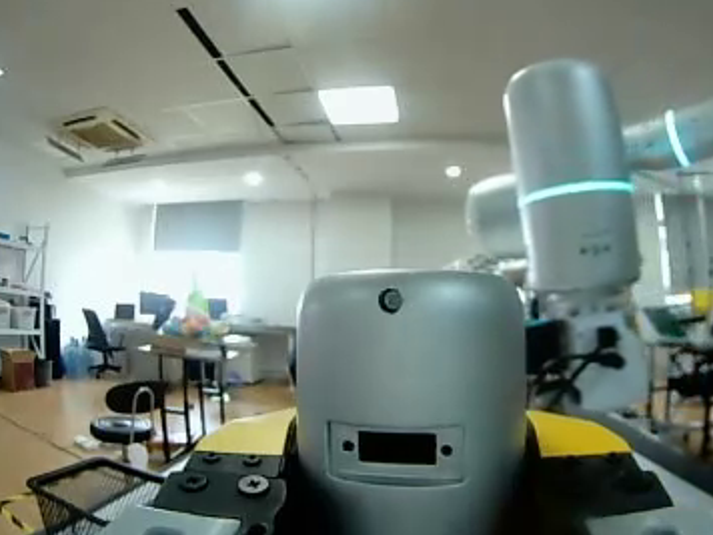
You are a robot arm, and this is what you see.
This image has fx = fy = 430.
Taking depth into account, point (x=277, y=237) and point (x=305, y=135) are 1.5 m apart.
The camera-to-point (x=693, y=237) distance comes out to 3.7 m.
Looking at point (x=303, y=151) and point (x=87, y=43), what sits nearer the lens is point (x=87, y=43).
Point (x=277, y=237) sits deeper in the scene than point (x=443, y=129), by 1.3 m.
